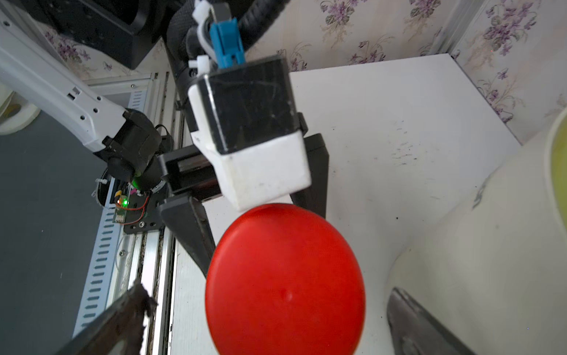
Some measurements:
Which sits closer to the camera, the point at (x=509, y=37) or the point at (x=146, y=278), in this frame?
The point at (x=146, y=278)
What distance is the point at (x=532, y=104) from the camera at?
55 cm
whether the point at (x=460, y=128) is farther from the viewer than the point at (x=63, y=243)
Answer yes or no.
Yes
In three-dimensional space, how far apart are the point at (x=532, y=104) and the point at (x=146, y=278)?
81 cm
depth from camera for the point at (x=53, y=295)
37 cm
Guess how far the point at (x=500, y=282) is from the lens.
17 cm
